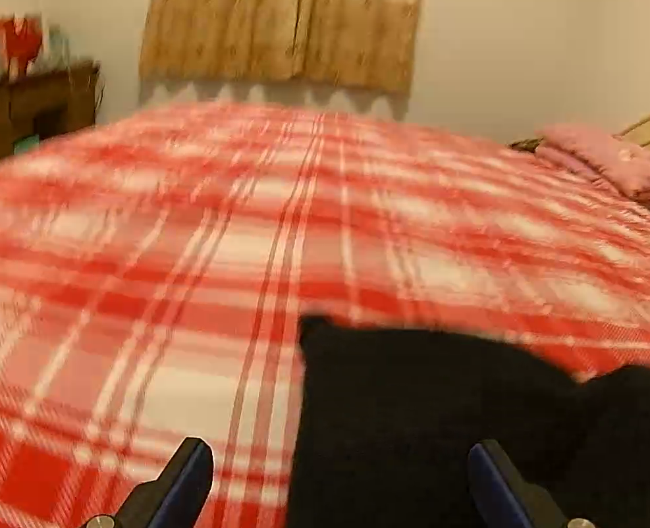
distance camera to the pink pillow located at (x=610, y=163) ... 1083 millimeters
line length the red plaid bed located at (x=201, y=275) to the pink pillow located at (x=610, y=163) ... 1357 millimeters
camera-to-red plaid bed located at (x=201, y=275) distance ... 280 millimeters
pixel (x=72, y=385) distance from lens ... 171 millimeters
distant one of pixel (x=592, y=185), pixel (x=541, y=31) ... pixel (x=541, y=31)
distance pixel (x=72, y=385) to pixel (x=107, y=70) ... 2653 millimeters
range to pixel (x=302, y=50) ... 2006 millimeters
